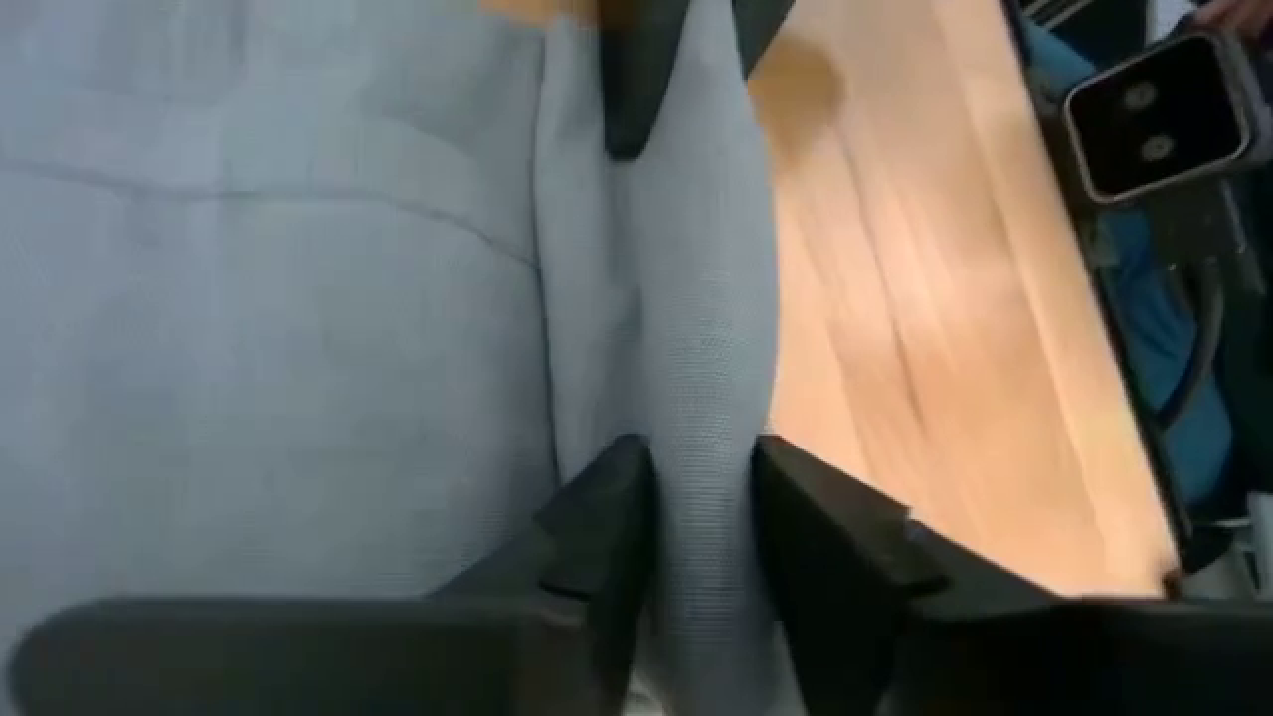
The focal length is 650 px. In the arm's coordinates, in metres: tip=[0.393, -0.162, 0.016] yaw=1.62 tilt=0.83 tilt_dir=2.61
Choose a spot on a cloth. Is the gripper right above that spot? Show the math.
Cloth: at (355, 297)
Where the gripper would land: (701, 477)
Error right in the picture ≈ -0.057 m
Error up in the picture ≈ 0.025 m
Picture right, in the arm's axes = (cos(yaw), sin(yaw)) = (cos(1.62), sin(1.62)) = (-0.049, 0.999)
Picture up, in the arm's axes = (-sin(yaw), cos(yaw)) = (-0.999, -0.049)
Move = error right × picture right + error up × picture up = -0.057 × (-0.049, 0.999) + 0.025 × (-0.999, -0.049) = (-0.022, -0.058) m
Goal = tip + move = (0.393, -0.162) + (-0.022, -0.058) = (0.371, -0.220) m
Length of the move = √((-0.022)² + (-0.058)²) = 0.062 m
Lined up (within 0.02 m)? 0.062 ≥ 0.02, so no
